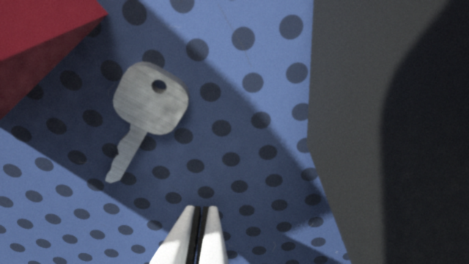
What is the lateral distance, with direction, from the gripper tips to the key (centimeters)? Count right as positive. -1.3
